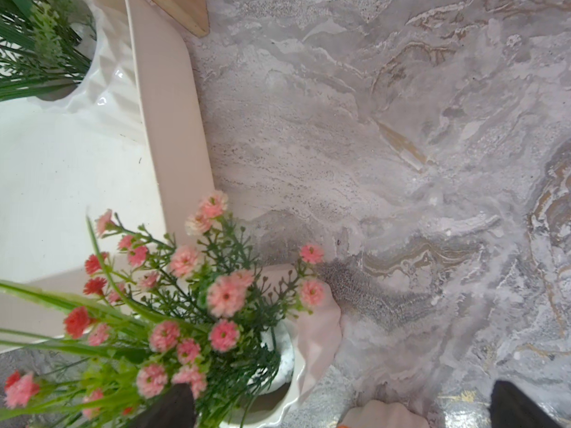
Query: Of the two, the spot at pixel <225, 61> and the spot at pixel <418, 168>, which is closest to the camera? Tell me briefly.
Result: I'd say the spot at pixel <418, 168>.
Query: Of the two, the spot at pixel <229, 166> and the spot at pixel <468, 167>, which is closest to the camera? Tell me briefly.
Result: I'd say the spot at pixel <468, 167>.
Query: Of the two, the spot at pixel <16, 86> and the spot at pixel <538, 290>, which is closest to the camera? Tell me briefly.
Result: I'd say the spot at pixel <538, 290>.
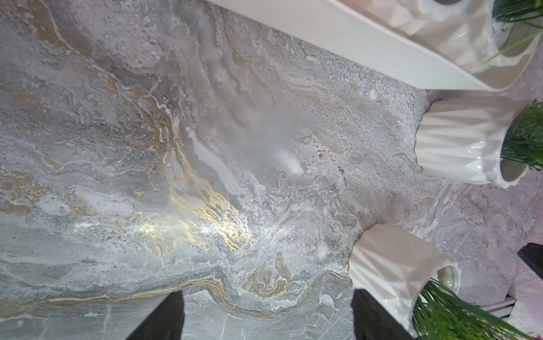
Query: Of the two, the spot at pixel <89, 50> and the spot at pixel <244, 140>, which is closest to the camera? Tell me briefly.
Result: I'd say the spot at pixel <89, 50>.
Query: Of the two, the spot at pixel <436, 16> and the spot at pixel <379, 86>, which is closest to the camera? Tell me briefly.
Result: I'd say the spot at pixel <436, 16>.
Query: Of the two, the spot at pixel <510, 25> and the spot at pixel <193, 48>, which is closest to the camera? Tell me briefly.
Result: I'd say the spot at pixel <193, 48>.
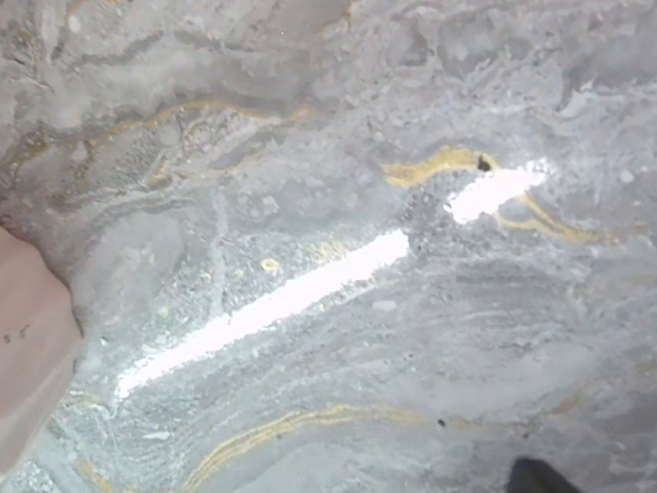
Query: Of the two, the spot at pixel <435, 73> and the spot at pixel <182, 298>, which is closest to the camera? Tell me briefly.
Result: I'd say the spot at pixel <435, 73>.
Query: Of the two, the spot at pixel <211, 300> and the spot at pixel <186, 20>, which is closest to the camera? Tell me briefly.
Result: I'd say the spot at pixel <186, 20>.
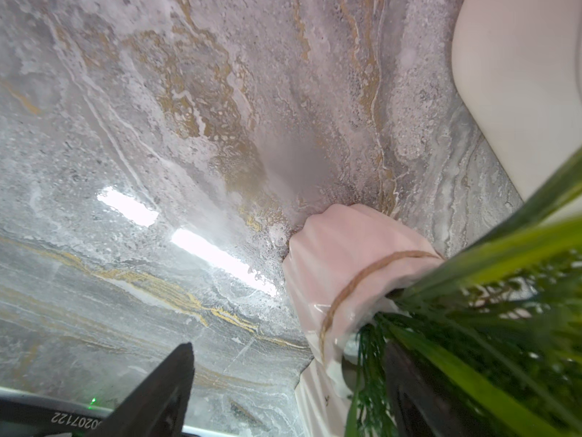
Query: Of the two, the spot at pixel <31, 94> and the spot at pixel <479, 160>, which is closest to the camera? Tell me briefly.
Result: I'd say the spot at pixel <31, 94>.
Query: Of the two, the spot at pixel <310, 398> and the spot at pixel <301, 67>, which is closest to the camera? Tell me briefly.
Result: I'd say the spot at pixel <301, 67>.
